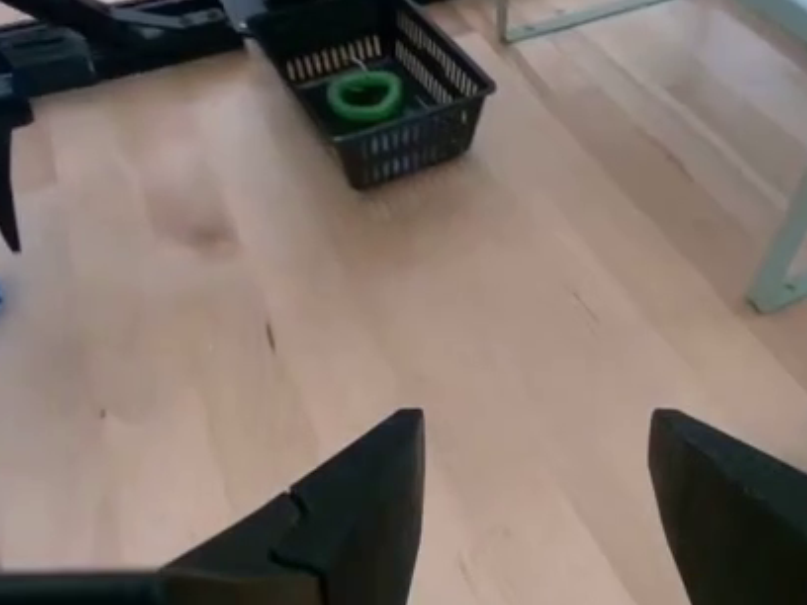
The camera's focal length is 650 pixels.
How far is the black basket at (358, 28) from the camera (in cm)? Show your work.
True span ≈ 10.9 cm
Edges: (311, 116), (440, 32)
Span in the image = sqrt((440 - 311)^2 + (116 - 32)^2) = 154 px
Distance from the camera = focal length * true span / span in the image = 650 * 10.9 / 154 = 46.0 cm
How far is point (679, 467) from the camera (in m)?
0.094
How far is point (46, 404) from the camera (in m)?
0.322
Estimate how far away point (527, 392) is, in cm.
33.2
